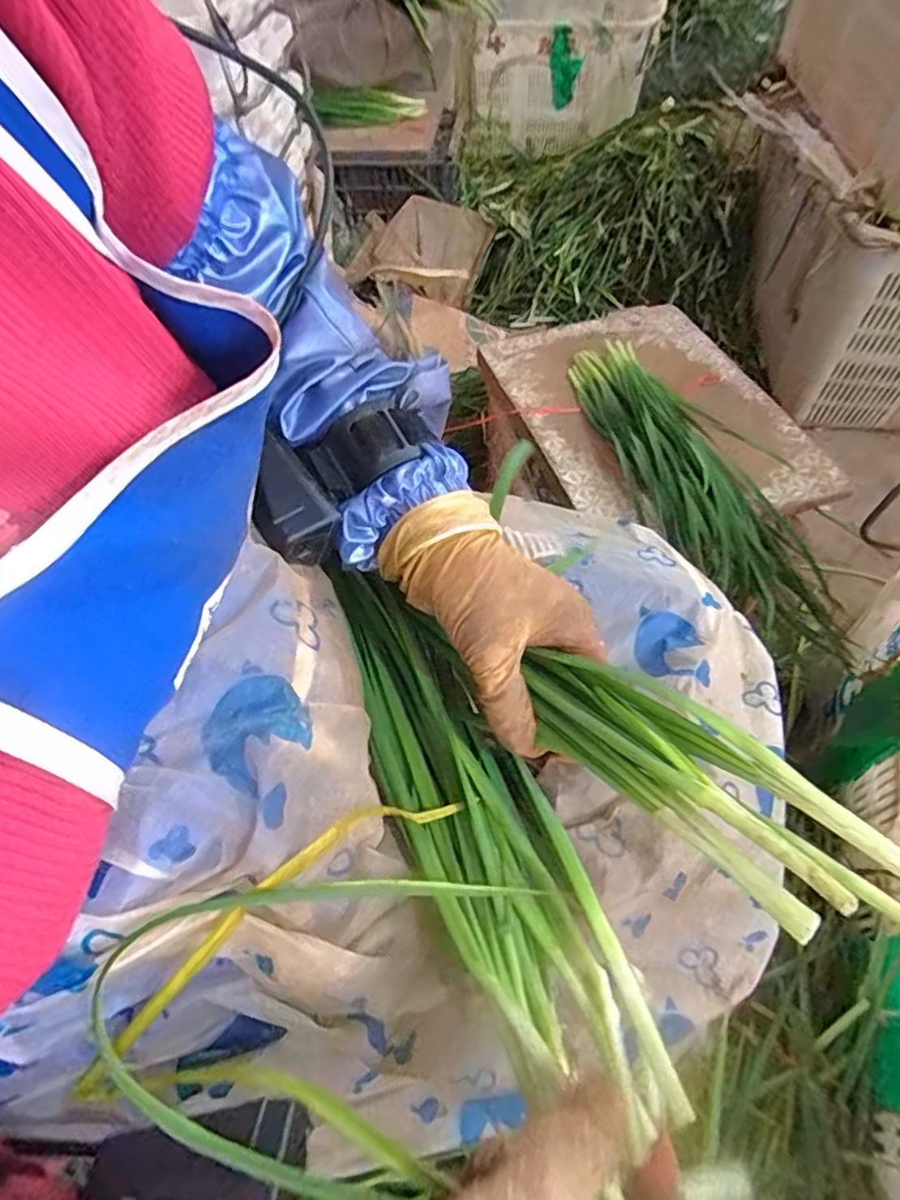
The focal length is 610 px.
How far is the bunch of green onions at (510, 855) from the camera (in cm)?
29.7
